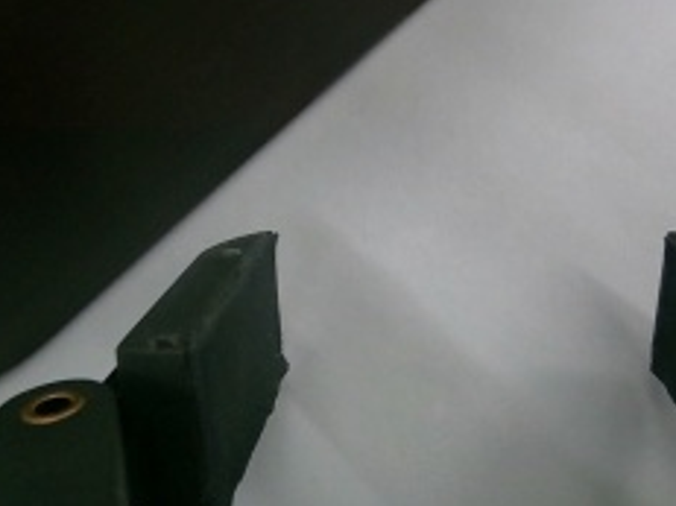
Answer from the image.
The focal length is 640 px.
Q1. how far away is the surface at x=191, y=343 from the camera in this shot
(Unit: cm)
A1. ~6.6 cm

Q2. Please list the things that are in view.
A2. Two gripper fingers, a pale surface, a dark area

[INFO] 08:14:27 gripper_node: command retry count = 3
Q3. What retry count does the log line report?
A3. The log line reports a retry count of 3.

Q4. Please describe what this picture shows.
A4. The picture shows two dark gripper fingers above a plain, pale surface, with a large black area filling the upper left corner.

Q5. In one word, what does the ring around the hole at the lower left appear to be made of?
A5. Metal

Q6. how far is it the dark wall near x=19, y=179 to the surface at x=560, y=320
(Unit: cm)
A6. ~8.9 cm

